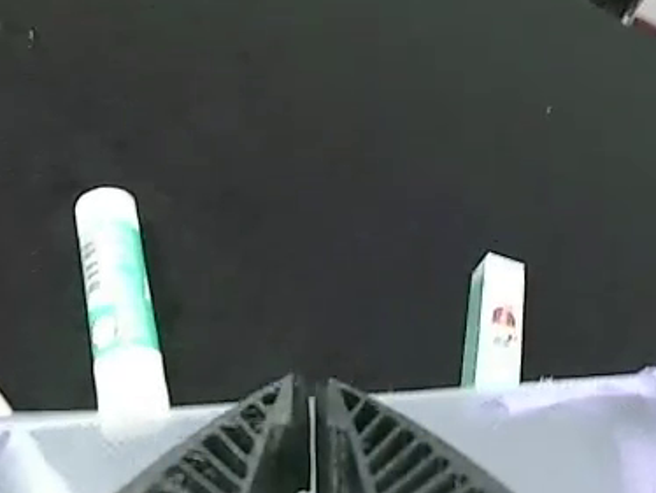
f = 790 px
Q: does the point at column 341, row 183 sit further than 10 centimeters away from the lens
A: yes
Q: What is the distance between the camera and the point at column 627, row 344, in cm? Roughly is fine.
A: 29 centimeters
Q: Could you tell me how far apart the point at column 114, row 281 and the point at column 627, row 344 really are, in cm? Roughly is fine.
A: 19 centimeters
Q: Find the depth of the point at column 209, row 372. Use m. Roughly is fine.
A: 0.25 meters
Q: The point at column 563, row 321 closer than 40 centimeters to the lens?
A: yes
